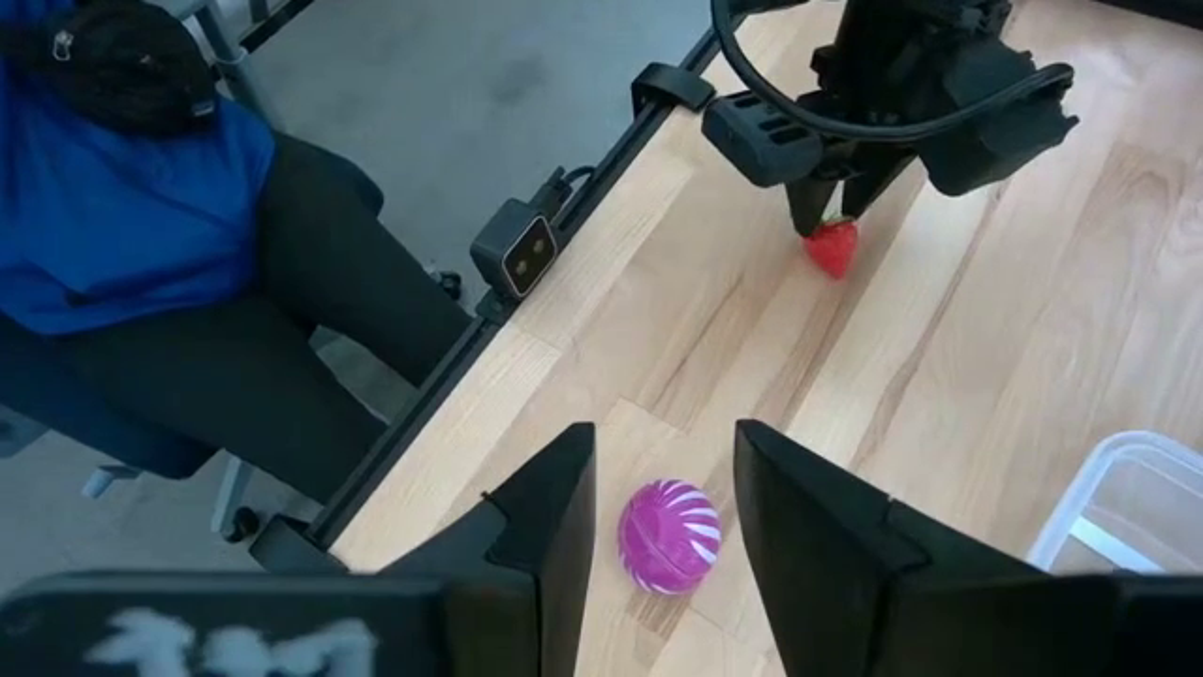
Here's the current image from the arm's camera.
[request] Moving a pointer leftward across the image, is the seated person @ (x=151, y=226) reached after the magenta striped ball @ (x=668, y=536)?
[reply] yes
[request] If a robot misplaced the magenta striped ball @ (x=668, y=536) onto the seated person @ (x=151, y=226)'s location, which direction in the image fixes it, right or left?
[reply] right
[request] Suppose you tipped the photo onto its side so its top edge faced right. Which of the seated person @ (x=151, y=226) or the magenta striped ball @ (x=668, y=536) would sit nearer the right edge?
[reply] the seated person
[request] If an ultrasonic sensor beside the lens pinged both, which echo would return last: the magenta striped ball @ (x=668, y=536) or the seated person @ (x=151, y=226)?
[reply] the seated person
